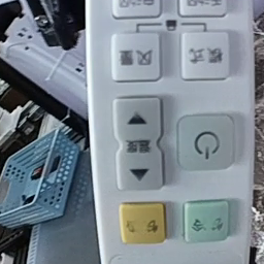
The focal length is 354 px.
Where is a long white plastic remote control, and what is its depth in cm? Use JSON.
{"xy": [169, 111], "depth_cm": 7.6}
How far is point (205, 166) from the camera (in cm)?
7.7
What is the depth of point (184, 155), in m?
0.077
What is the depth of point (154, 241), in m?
0.078
